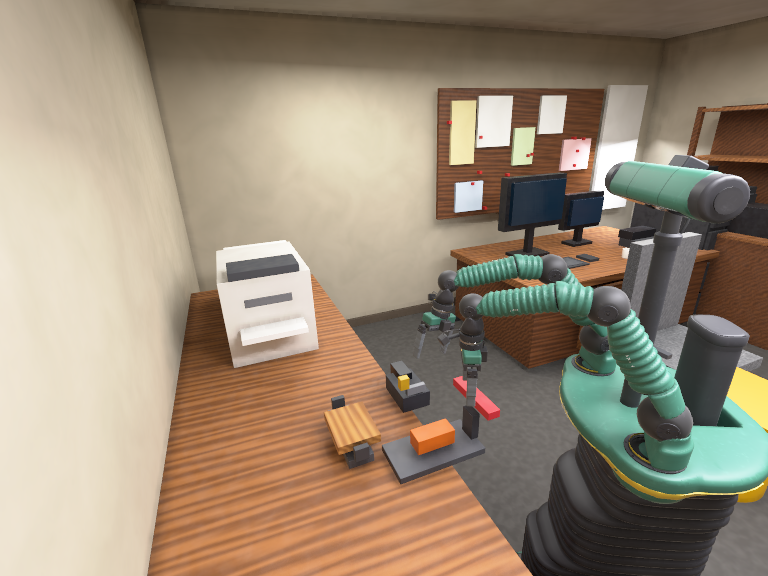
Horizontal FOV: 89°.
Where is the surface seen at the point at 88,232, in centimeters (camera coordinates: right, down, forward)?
(-78.3, -14.7, 103.3)

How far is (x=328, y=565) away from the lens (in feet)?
3.31

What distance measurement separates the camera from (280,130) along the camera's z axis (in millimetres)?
3312

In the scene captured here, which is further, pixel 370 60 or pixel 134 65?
pixel 370 60

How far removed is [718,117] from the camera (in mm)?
4186

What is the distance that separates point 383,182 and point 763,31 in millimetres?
3915

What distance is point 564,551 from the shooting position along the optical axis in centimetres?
127.2

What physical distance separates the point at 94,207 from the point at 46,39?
1.377 ft

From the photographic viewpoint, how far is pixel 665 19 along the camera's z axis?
144.83 inches

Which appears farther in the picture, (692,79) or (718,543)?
(692,79)

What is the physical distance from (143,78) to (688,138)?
542.9cm

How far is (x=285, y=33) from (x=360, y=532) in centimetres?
344.2

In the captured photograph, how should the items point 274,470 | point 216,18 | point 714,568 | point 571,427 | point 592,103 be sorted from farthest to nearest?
point 592,103, point 216,18, point 571,427, point 714,568, point 274,470

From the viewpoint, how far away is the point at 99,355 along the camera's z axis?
37.65 inches

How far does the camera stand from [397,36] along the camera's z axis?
341.7 cm

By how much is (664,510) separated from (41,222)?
1671 millimetres

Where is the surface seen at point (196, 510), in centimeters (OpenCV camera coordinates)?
(-56.5, 67.0, 117.4)

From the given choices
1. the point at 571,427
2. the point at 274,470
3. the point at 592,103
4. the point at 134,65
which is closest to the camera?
the point at 274,470

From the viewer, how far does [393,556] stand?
102.5 centimetres

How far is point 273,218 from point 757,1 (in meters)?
4.46

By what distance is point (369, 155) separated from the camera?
12.037ft

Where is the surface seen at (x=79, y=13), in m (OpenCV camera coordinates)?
(-1.031, -0.929, 1.321)

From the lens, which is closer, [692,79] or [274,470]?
[274,470]
